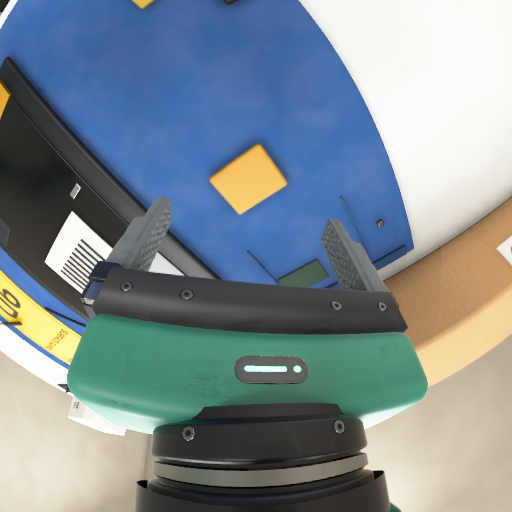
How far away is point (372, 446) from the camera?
37.47 inches

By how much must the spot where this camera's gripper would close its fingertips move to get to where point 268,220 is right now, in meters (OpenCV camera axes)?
(0.018, -0.012, 0.091)

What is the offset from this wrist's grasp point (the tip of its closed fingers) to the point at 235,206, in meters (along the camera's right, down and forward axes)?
(-0.016, -0.024, 0.070)

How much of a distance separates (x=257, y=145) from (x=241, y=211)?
0.227 ft

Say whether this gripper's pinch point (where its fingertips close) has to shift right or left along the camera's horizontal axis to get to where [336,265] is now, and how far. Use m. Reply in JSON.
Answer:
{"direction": "right", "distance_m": 0.055}

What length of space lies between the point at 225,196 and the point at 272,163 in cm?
5.6

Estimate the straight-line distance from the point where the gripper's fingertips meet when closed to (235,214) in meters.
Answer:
0.09

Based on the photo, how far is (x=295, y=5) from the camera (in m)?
0.12

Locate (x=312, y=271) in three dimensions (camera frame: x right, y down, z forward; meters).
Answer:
(0.073, 0.020, 0.298)

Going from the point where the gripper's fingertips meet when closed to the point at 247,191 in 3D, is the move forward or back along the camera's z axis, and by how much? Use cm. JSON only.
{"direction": "forward", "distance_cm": 6.1}

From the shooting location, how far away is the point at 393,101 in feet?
0.57

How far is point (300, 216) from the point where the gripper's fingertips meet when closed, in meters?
0.10

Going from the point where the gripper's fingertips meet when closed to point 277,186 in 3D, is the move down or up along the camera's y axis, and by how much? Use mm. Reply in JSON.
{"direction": "up", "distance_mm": 41}

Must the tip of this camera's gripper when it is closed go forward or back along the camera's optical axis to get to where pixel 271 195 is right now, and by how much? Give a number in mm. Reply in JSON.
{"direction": "forward", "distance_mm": 73}

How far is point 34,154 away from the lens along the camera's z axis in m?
0.17

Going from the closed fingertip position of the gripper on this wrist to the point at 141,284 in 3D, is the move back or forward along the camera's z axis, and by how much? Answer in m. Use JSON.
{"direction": "back", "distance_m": 0.092}

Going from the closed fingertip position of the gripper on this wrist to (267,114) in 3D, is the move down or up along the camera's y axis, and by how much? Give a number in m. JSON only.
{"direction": "up", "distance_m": 0.100}

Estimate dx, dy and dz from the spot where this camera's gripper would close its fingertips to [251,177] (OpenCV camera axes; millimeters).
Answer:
(0, -48, 52)

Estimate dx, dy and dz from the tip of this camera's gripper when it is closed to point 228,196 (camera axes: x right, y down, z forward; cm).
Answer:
(-2.3, -3.2, 6.3)

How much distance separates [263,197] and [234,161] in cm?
4.6
